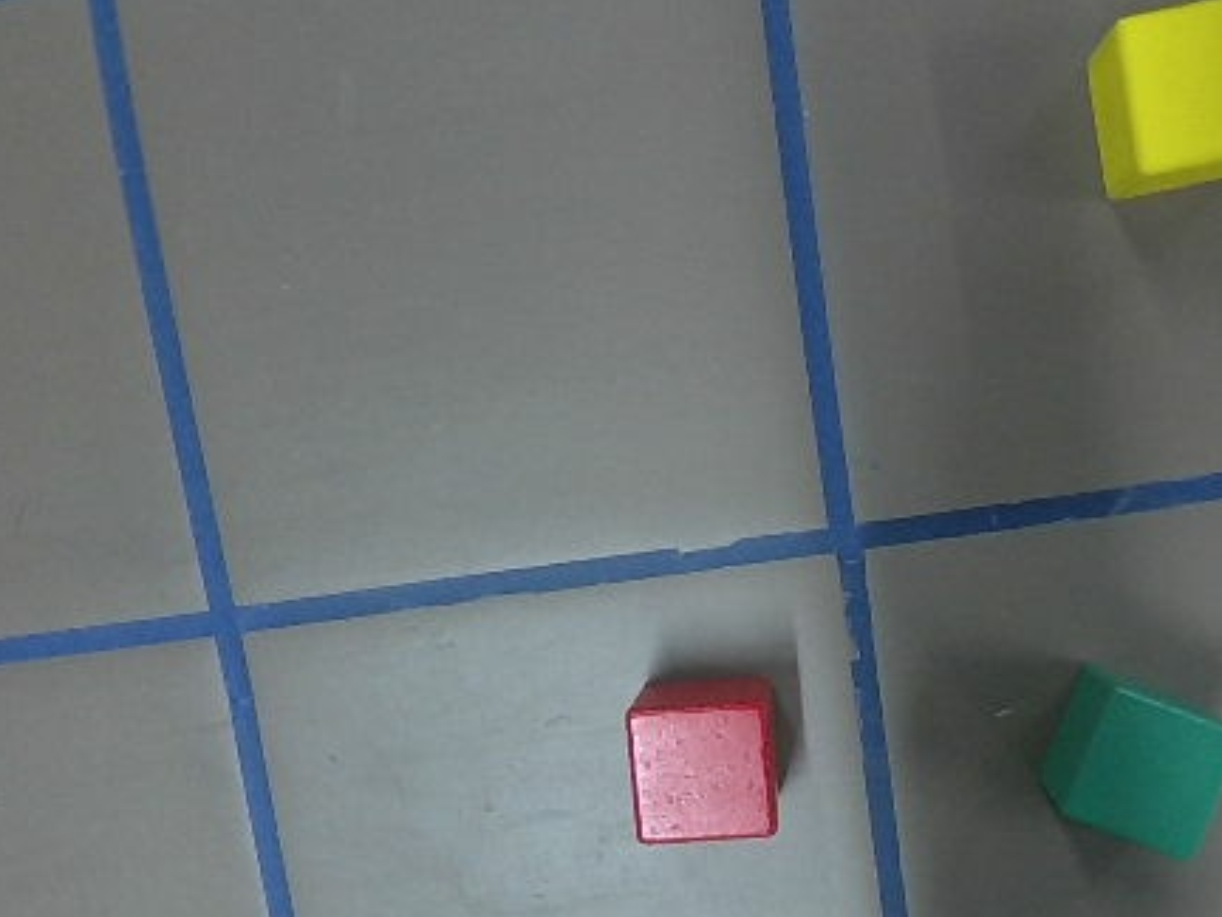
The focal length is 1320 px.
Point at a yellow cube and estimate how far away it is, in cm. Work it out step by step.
Pixel: (1189, 89)
Edge pixels: (1171, 10), (1206, 179)
Apparent span = √((1206 − 1171)² + (179 − 10)²) = 173 px
Actual span ≈ 5.2 cm
Depth = focal length × actual span / apparent span = 1320 × 5.2 / 173 = 39.7 cm
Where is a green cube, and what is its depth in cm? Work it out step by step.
Pixel: (1138, 768)
Edge pixels: (1059, 732), (1221, 800)
Apparent span = √((1221 − 1059)² + (800 − 732)²) = 176 px
Actual span ≈ 5.9 cm
Depth = focal length × actual span / apparent span = 1320 × 5.9 / 176 = 44.3 cm
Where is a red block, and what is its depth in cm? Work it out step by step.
Pixel: (700, 734)
Edge pixels: (633, 764), (777, 755)
Apparent span = √((777 − 633)² + (764 − 755)²) = 144 px
Actual span ≈ 5.0 cm
Depth = focal length × actual span / apparent span = 1320 × 5.0 / 144 = 45.8 cm
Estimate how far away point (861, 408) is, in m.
0.48
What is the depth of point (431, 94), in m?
0.46
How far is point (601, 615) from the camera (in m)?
0.49
